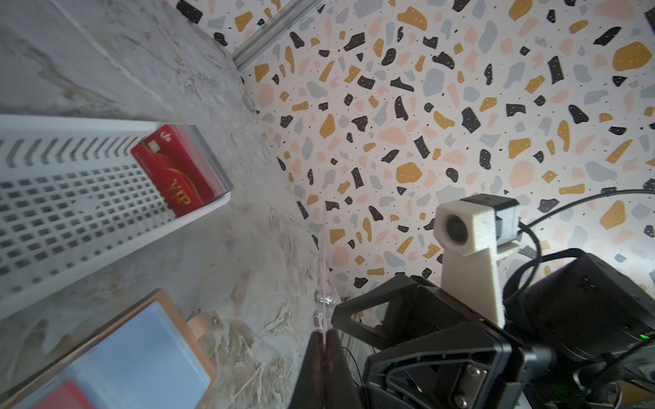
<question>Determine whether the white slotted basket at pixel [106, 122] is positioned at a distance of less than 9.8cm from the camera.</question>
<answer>Nope</answer>
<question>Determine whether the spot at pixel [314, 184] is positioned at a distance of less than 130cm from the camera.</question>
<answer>Yep</answer>
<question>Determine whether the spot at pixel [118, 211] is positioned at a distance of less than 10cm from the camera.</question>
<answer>Nope</answer>
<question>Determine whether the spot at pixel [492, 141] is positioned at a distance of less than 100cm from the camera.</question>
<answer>Yep</answer>
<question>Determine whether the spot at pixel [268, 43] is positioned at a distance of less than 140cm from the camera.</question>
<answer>Yep</answer>
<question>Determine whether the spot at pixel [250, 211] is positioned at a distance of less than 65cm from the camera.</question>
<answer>Yep</answer>
